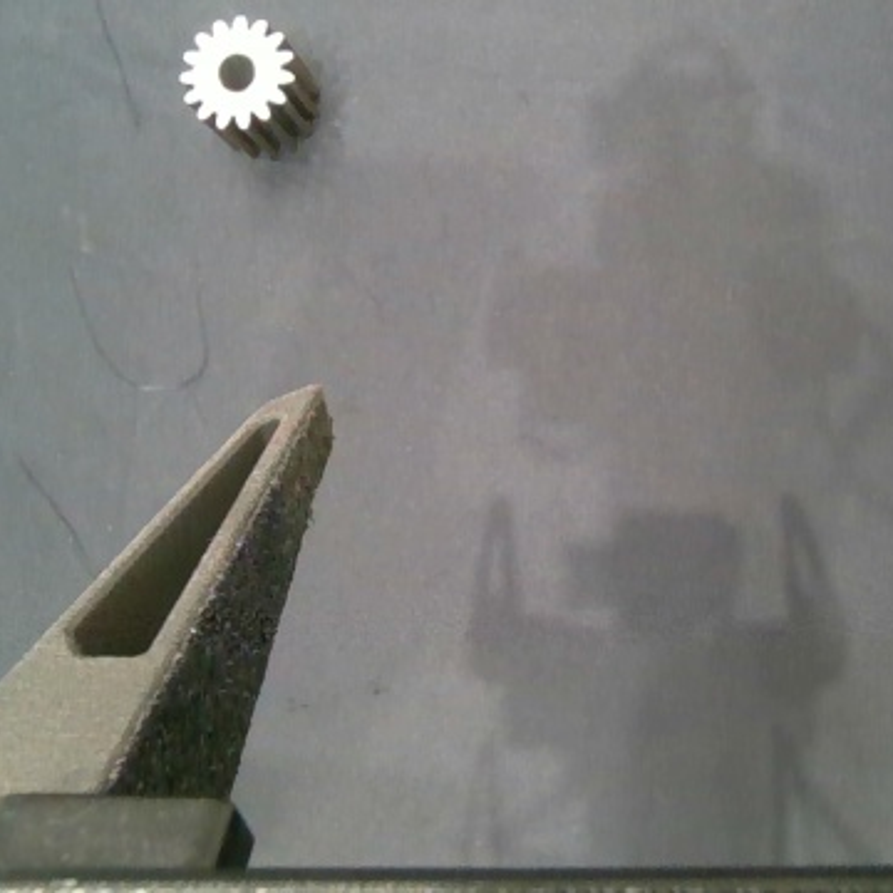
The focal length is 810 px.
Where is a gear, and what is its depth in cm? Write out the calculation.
Pixel: (251, 97)
Endpoints: (207, 123), (292, 50)
Span in pixels = sqrt((292 - 207)**2 + (123 - 50)**2) = 112 px
Physical span ~ 4.0 cm
Depth = focal length * physical span / span in pixels = 810 * 4.0 / 112 = 28.9 cm
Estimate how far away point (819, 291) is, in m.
0.29
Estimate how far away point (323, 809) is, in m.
0.29
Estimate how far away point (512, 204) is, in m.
0.30
